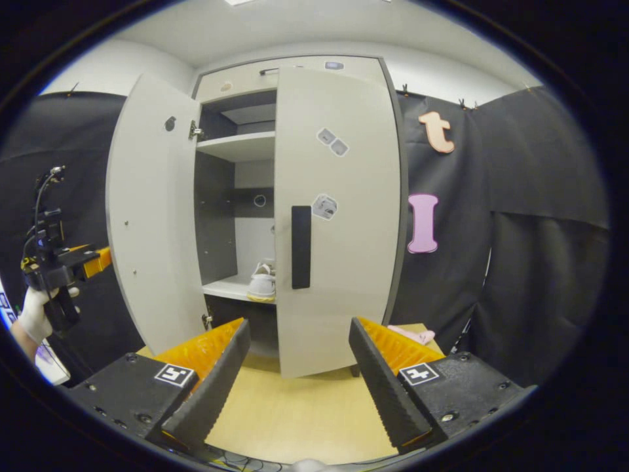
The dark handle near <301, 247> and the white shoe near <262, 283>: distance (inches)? 7.2 inches
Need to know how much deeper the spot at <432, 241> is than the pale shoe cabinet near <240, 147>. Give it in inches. 17.4 inches
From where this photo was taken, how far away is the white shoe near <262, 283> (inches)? 18.5 inches
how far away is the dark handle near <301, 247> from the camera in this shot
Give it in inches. 14.1 inches
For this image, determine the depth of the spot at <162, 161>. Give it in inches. 13.0 inches
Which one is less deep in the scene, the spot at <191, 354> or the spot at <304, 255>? the spot at <191, 354>
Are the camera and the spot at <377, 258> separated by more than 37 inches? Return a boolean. false
